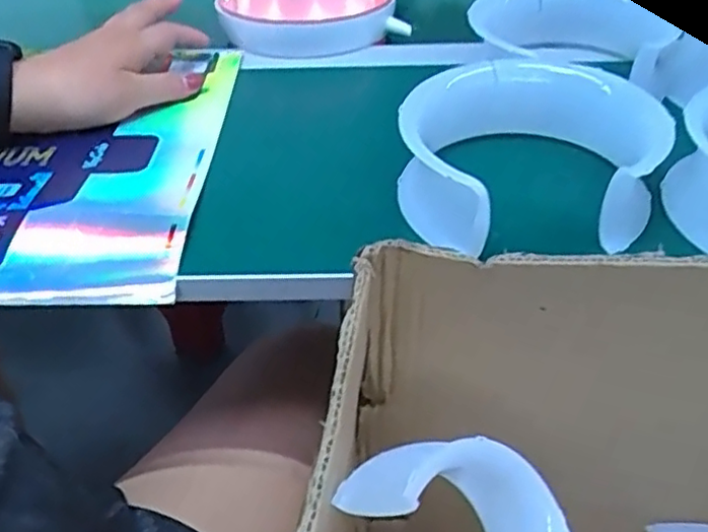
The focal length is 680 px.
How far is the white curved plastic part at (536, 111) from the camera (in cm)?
40.8
